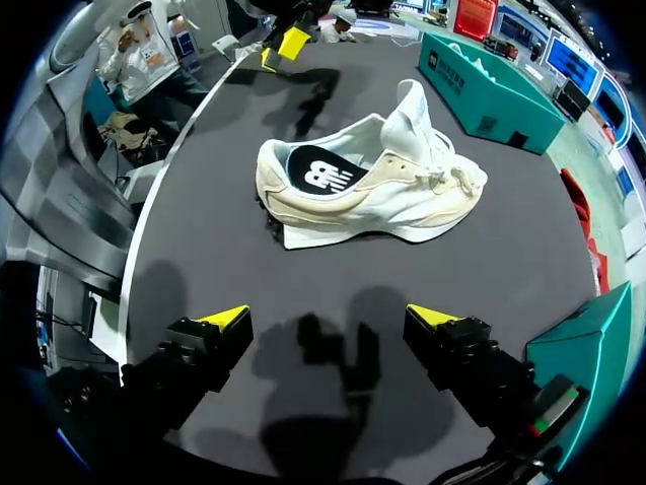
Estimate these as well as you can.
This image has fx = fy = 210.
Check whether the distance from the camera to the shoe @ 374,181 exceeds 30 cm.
no
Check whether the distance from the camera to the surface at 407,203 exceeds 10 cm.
yes
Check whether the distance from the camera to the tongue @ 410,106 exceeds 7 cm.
yes
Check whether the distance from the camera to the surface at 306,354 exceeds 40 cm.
no
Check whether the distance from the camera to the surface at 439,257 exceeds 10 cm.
yes
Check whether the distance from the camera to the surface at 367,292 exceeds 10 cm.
yes
